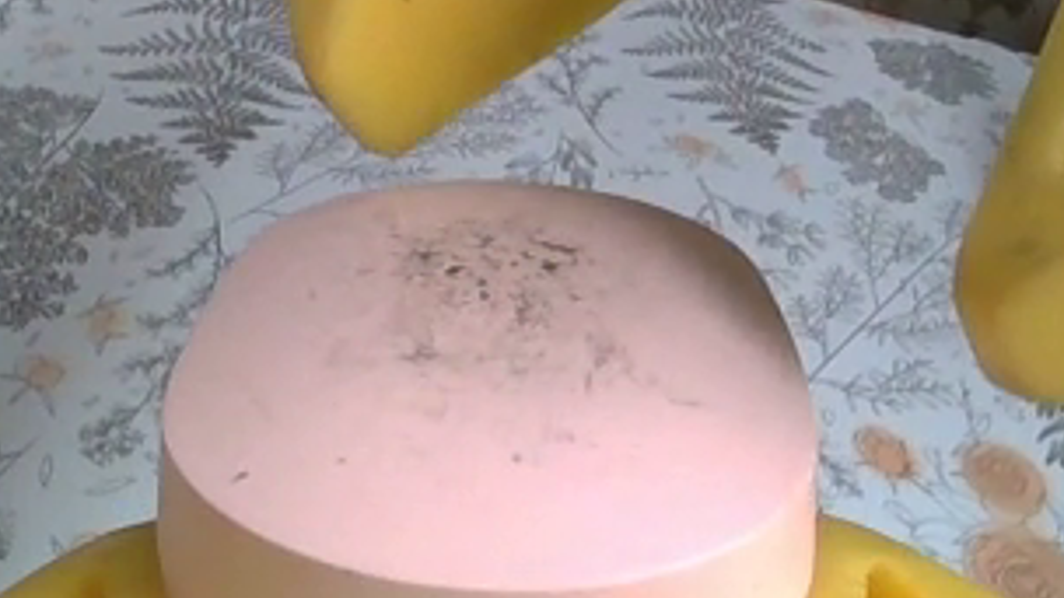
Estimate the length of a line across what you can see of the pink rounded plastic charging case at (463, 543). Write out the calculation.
Physical size ≈ 3.5 cm
Endpoints: (158, 532), (808, 556)
Size in pixels = √((808 - 158)² + (556 - 532)²) = 650 px
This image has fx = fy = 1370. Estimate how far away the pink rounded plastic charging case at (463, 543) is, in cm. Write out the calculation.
Depth = focal length × physical size / size in pixels = 1370 × 3.5 / 650 = 7.4 cm
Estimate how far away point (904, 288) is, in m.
0.511
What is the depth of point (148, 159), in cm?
50.8
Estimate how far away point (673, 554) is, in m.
0.067
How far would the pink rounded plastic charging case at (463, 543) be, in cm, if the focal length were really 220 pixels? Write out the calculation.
Depth = focal length × physical size / size in pixels = 220 × 3.5 / 650 = 1.2 cm
